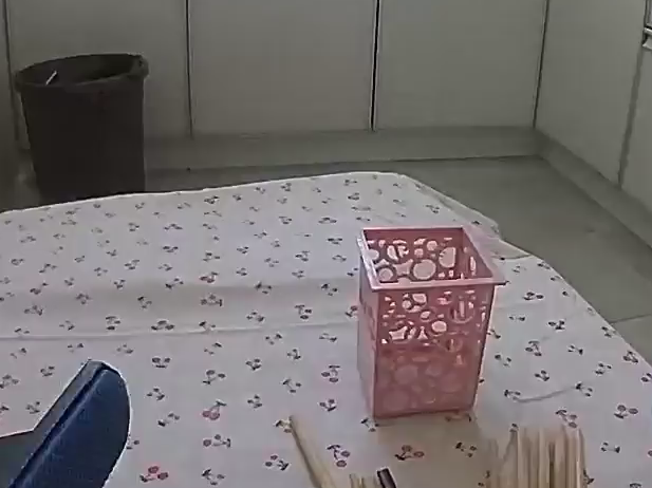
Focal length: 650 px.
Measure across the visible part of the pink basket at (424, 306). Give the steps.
Physical size: about 12.1 cm
Edges: (431, 227), (431, 411)
Size in the image = 411 - 227 = 184 px
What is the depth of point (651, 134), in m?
1.13
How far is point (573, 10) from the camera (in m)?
1.36
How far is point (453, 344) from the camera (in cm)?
39.0
